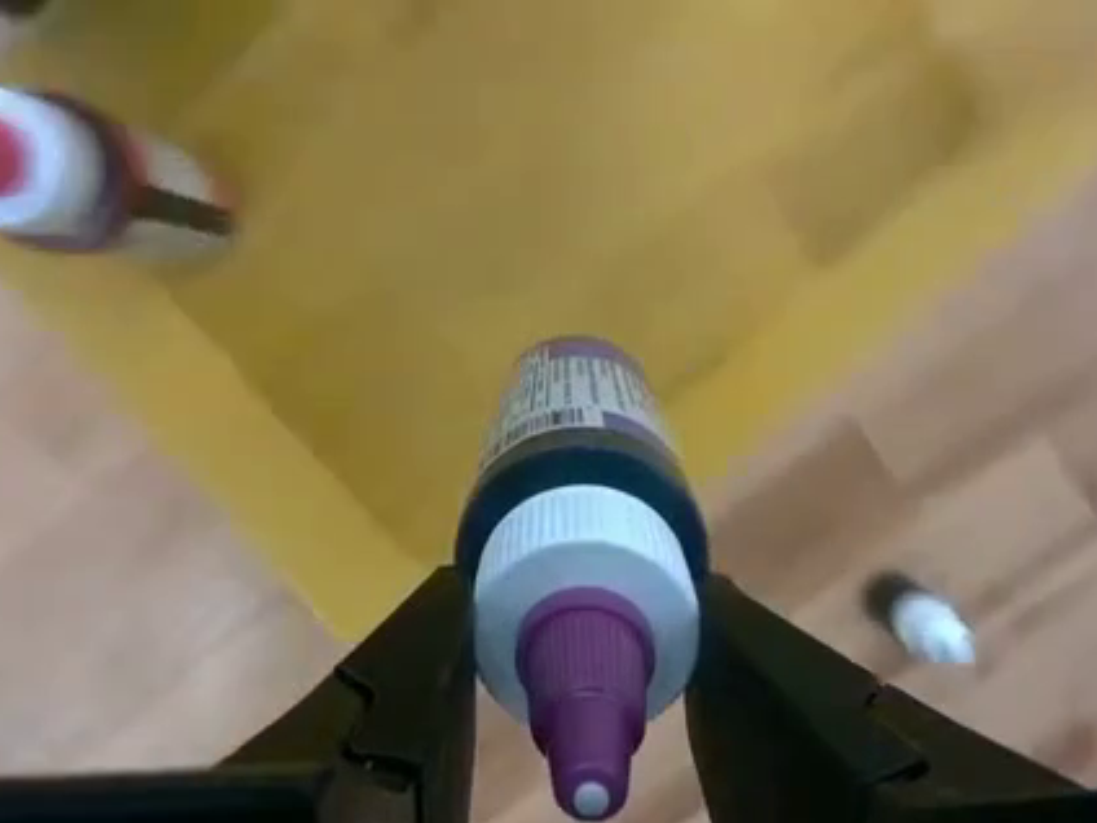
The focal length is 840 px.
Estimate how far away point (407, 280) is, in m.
0.276
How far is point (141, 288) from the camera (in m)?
0.267
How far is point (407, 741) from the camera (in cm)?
6.4
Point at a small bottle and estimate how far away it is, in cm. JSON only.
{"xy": [50, 177], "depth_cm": 16.9}
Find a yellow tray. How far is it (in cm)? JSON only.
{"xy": [702, 179], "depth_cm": 26.5}
